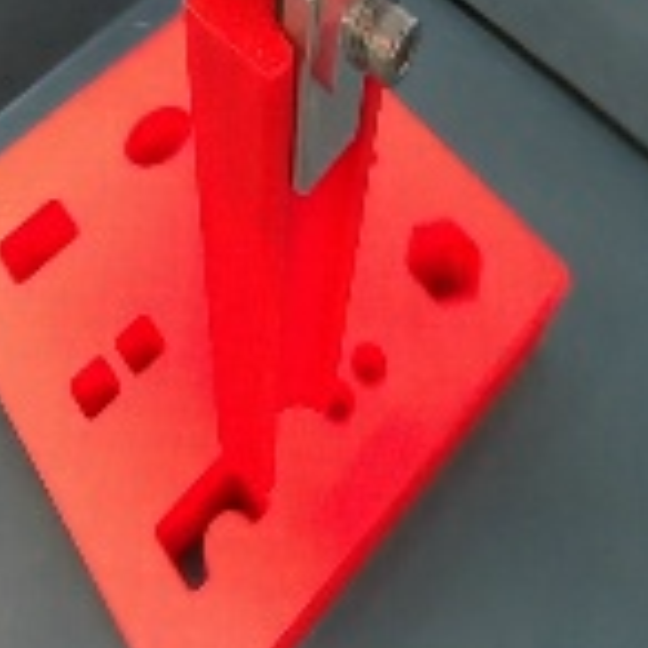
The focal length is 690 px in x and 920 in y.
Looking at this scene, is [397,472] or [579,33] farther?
[579,33]

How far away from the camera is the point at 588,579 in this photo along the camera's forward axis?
33.7 cm

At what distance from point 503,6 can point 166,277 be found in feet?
0.90

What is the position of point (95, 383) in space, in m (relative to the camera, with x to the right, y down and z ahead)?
(-0.104, 0.021, 0.308)

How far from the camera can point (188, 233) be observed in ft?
1.09

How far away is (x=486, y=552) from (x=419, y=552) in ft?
0.10

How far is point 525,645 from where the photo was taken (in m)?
0.32

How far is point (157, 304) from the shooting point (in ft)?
1.03

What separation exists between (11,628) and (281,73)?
0.27 m

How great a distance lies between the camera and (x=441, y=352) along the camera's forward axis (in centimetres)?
31.7

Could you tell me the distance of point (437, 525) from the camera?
0.34 m

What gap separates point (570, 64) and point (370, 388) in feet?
0.78

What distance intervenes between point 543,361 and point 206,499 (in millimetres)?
187

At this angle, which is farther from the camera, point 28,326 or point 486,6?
point 486,6

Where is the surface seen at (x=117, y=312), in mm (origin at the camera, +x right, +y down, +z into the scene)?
(-95, -4, 311)

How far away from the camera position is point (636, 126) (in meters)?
0.43

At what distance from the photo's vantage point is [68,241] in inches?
13.85

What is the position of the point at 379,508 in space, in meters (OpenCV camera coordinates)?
(0.021, 0.055, 0.288)

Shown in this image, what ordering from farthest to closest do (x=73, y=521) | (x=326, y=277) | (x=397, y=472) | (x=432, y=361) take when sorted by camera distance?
(x=432, y=361) > (x=397, y=472) > (x=73, y=521) > (x=326, y=277)

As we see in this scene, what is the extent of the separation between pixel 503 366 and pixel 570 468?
65 mm

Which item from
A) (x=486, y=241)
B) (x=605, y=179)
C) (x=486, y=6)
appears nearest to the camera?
(x=486, y=241)

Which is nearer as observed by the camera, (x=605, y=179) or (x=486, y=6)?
(x=605, y=179)

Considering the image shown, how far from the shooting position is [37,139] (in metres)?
0.34
